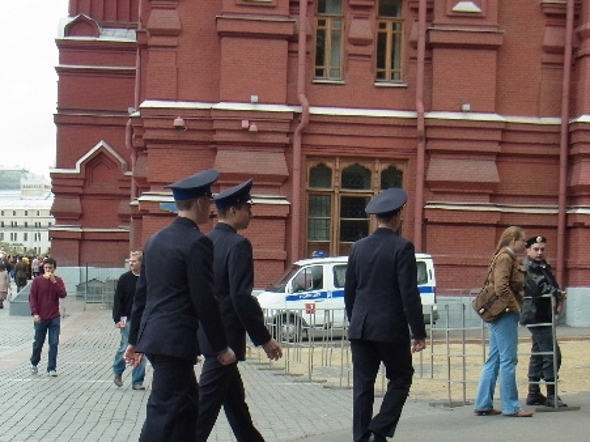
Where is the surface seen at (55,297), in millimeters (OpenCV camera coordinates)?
(-3482, 1111, 16773)

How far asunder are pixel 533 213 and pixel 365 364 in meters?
20.8

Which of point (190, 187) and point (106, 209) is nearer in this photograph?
point (190, 187)

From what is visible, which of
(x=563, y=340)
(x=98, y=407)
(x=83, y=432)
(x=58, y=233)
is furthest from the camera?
(x=58, y=233)

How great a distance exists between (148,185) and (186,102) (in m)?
2.25

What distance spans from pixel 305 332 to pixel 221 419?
8340 millimetres

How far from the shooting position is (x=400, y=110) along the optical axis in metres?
28.8

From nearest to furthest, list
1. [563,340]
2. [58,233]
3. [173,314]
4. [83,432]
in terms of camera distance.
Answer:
[173,314], [83,432], [563,340], [58,233]

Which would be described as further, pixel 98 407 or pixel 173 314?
pixel 98 407

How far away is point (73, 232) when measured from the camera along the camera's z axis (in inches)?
1587

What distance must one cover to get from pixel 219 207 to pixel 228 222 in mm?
134

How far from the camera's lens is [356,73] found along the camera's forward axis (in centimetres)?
2877

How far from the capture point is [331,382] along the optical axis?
16459mm

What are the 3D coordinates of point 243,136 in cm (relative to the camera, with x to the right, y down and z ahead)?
(-122, -201, 2783)

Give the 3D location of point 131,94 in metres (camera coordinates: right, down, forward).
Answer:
(-5.97, -4.60, 42.50)

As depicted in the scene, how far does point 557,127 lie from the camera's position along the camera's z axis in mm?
28982

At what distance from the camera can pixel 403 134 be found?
94.4 ft

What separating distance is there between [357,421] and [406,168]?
2040 cm

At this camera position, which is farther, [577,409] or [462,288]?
[462,288]

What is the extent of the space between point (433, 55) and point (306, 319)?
9.94 metres

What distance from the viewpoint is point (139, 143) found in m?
31.4

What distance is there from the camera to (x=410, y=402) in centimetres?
1358

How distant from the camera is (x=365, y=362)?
8.98 meters
